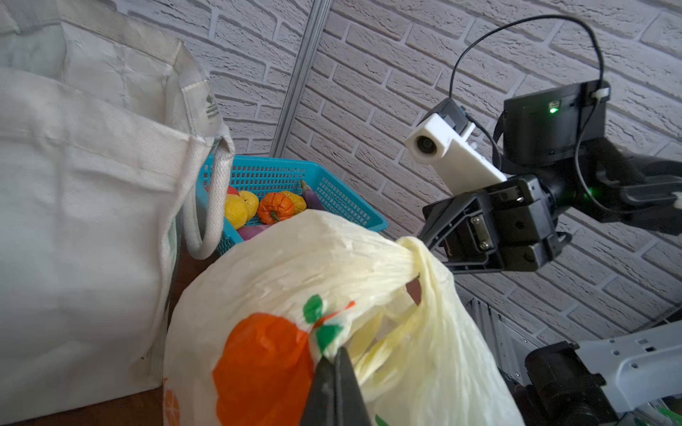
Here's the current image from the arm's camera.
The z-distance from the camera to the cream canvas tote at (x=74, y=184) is 132 millimeters.
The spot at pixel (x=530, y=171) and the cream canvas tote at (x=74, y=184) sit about 371 millimeters from each other.
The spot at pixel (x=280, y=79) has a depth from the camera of 673 millimeters.
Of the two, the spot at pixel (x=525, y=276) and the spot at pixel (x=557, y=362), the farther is the spot at pixel (x=525, y=276).
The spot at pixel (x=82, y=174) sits 130 millimeters from the camera.
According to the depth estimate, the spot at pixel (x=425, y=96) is 593 millimeters from the camera.
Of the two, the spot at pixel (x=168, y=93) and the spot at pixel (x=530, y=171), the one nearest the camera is the spot at pixel (x=530, y=171).
